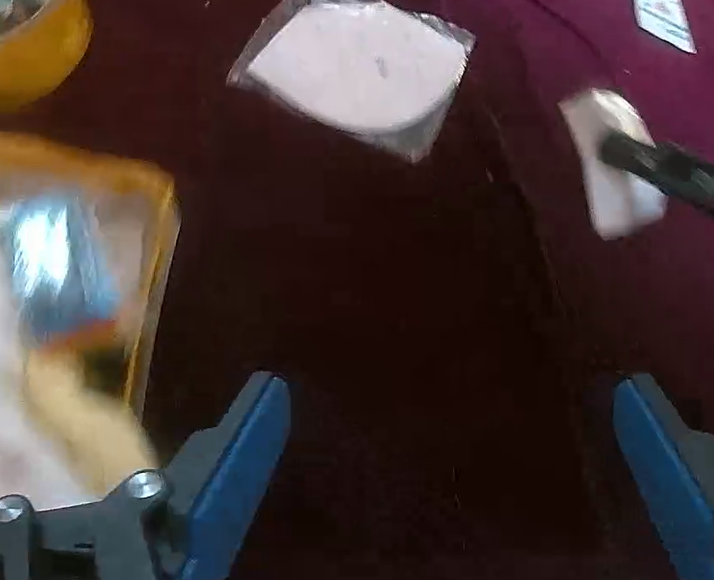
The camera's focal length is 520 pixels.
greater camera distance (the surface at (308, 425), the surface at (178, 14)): the surface at (178, 14)
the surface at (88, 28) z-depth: 28.7 cm
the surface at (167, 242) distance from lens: 22.9 cm
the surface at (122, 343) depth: 18.8 cm
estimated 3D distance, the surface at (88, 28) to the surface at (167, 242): 18.7 cm
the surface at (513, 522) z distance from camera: 22.1 cm
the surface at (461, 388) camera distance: 24.5 cm
